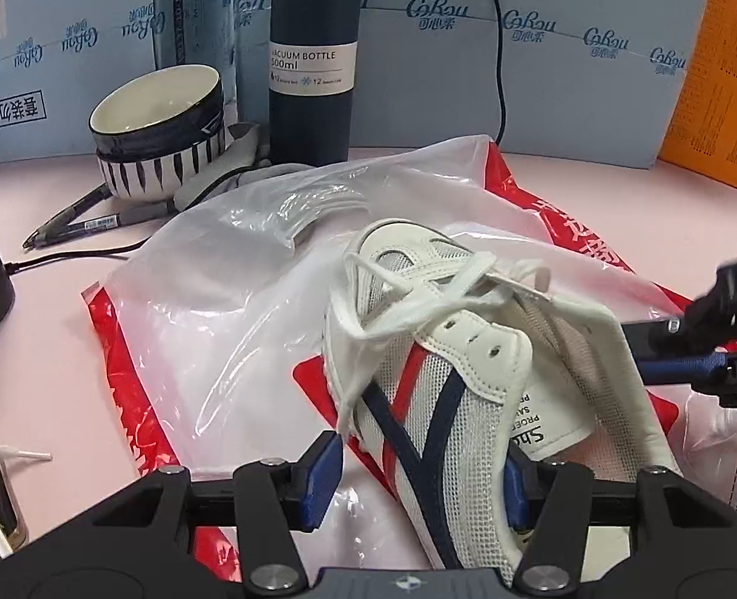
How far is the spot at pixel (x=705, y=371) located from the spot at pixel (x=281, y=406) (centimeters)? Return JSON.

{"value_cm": 19.6}

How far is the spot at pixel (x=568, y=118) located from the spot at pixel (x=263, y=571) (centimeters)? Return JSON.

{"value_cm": 49.7}

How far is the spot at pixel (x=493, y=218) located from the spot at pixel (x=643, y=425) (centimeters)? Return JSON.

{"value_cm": 21.5}

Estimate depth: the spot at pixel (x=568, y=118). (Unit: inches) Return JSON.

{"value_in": 17.1}

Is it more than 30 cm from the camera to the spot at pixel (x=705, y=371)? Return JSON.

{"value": false}

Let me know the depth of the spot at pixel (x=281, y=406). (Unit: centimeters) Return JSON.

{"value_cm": 21.3}

